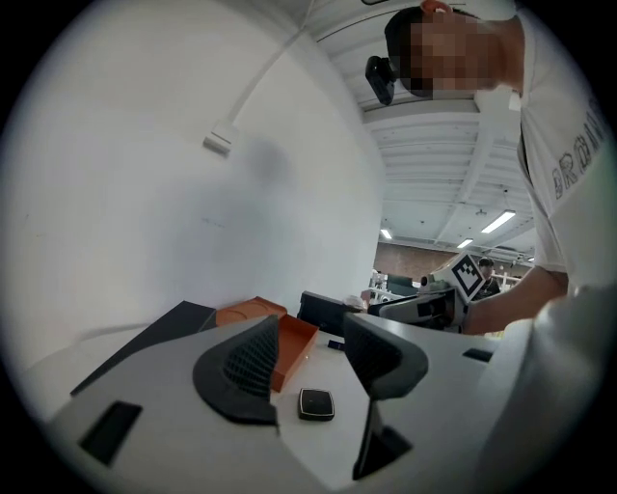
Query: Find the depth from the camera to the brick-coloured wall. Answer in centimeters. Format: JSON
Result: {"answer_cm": 406.3}
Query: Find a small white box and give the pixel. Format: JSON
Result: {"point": [221, 143]}
